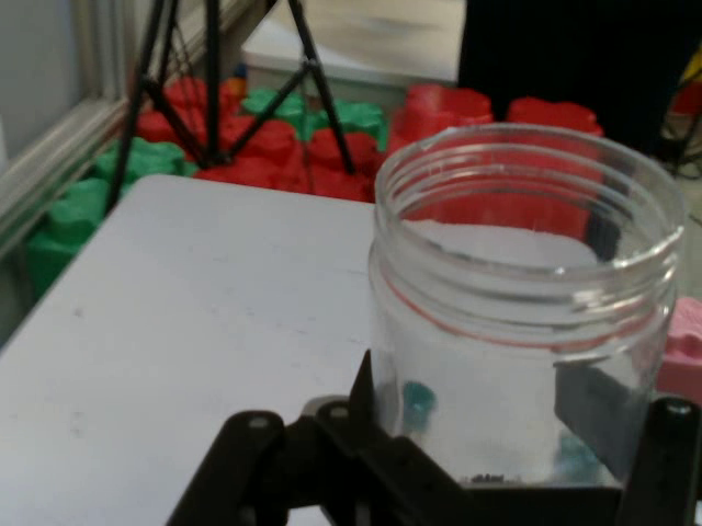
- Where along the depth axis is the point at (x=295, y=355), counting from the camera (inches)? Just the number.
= 24.4
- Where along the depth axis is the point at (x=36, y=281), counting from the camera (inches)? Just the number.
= 36.3
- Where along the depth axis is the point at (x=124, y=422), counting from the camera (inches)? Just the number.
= 21.1
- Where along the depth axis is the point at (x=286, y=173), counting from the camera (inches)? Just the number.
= 43.5
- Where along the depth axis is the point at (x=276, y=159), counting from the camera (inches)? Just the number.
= 44.0
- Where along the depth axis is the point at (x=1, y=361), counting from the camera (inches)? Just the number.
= 22.8
